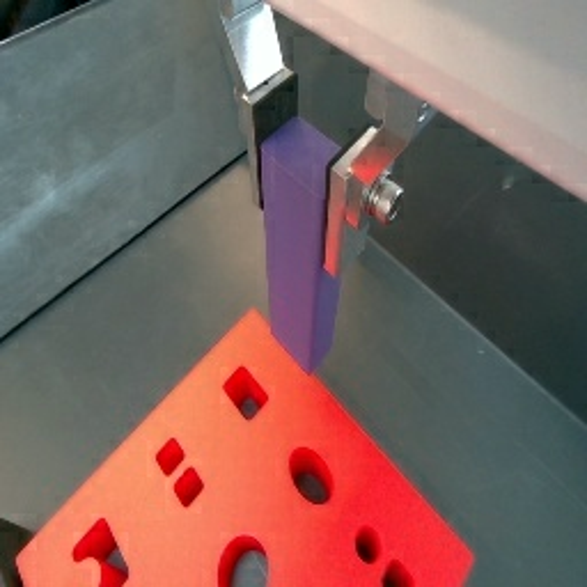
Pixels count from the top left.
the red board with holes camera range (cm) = 28.0
